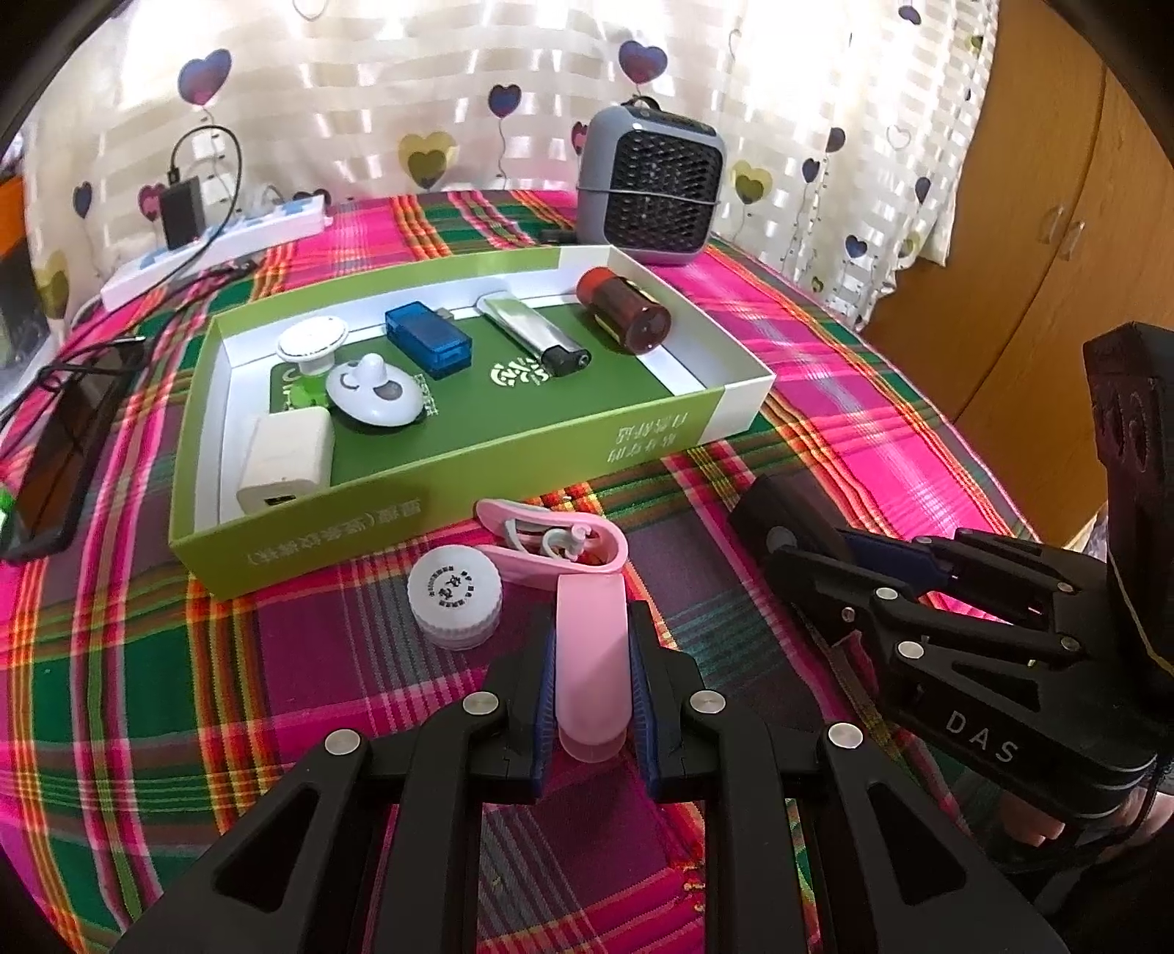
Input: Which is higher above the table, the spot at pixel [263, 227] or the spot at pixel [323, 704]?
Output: It's the spot at pixel [263, 227].
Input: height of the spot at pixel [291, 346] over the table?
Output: It's 3.4 centimetres up.
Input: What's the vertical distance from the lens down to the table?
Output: It's 13.0 centimetres up.
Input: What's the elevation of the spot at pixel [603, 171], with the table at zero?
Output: Its height is 7.6 centimetres.
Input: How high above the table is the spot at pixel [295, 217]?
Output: Its height is 2.2 centimetres.
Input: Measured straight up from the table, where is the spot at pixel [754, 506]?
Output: Its height is 1.6 centimetres.
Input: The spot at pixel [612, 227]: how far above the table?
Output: Its height is 3.4 centimetres.
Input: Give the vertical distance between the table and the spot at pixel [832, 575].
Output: Its height is 3.2 centimetres.
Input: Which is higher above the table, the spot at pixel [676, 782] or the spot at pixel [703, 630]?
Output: It's the spot at pixel [676, 782].
